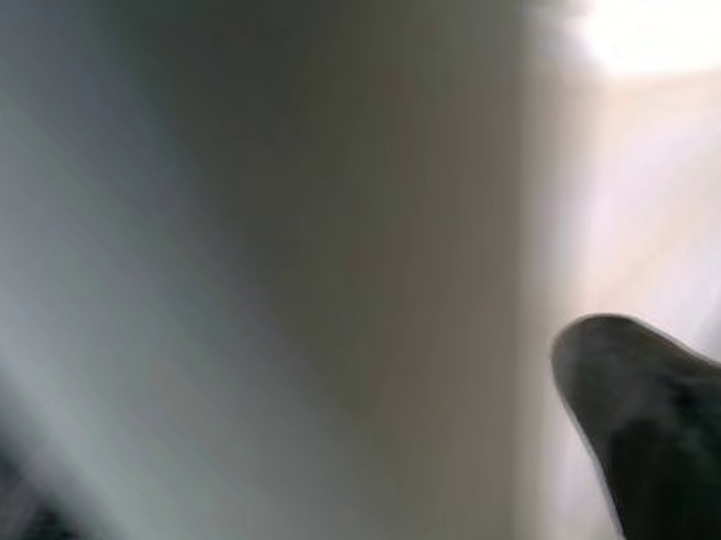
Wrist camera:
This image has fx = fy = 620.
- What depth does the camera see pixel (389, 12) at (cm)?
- 8.3 centimeters
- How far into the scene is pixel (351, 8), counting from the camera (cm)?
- 6.9 centimeters
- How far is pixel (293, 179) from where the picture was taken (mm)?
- 59 millimeters
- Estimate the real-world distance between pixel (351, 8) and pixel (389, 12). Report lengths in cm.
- 1.5 centimeters
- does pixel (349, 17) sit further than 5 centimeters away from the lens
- yes
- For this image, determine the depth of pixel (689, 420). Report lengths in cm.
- 6.8 centimeters
